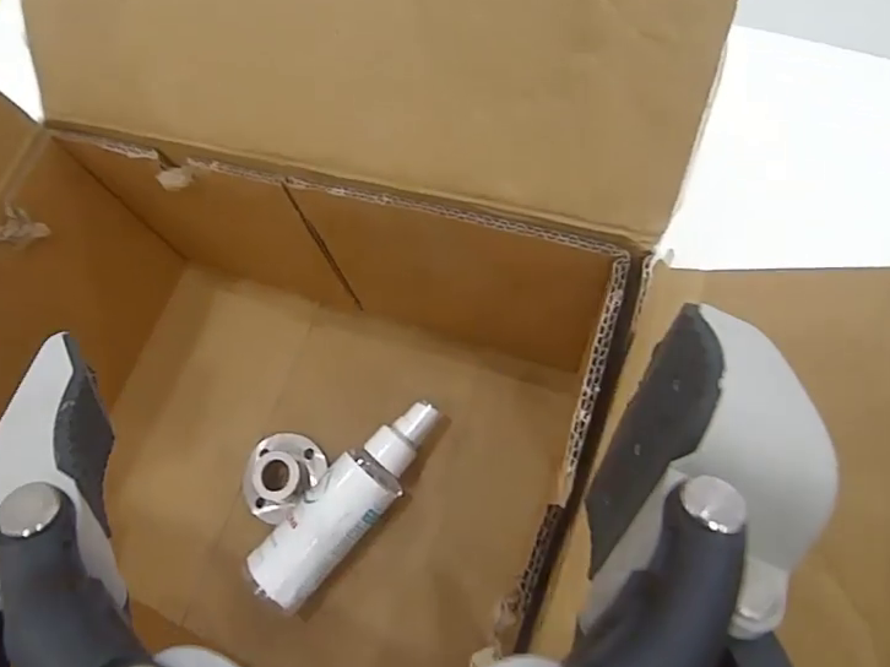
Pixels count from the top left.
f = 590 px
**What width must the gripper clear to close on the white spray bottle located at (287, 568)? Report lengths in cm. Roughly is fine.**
Approximately 4 cm

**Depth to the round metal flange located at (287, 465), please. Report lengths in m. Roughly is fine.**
Approximately 0.35 m

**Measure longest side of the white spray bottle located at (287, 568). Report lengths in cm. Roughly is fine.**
Approximately 13 cm

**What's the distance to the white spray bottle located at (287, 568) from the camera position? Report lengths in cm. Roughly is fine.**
Approximately 31 cm

